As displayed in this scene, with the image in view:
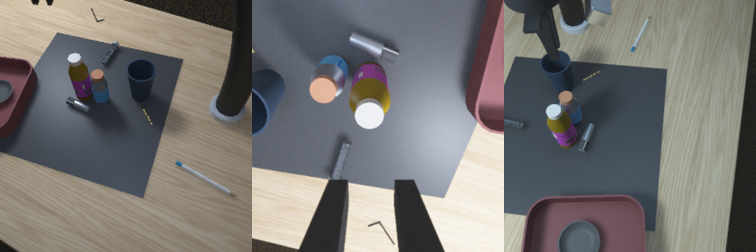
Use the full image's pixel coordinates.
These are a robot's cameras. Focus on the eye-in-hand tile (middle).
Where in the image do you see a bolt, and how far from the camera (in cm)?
(340,160), 44.1 cm

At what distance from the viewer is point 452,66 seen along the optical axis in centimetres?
39.1

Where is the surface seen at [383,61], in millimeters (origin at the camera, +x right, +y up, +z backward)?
(8, 96, -385)

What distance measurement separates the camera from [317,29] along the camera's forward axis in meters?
0.362

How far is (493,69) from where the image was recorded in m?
0.392

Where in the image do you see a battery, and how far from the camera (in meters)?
(373,46), 0.355 meters

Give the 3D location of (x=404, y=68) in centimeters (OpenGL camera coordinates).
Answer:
(4.0, 8.6, -39.1)

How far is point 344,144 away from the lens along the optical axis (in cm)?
42.9

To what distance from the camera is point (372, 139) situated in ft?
1.462

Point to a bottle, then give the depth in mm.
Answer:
(370,95), 283 mm

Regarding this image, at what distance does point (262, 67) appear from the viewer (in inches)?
15.13

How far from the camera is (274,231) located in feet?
1.791

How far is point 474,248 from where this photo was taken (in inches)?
22.82
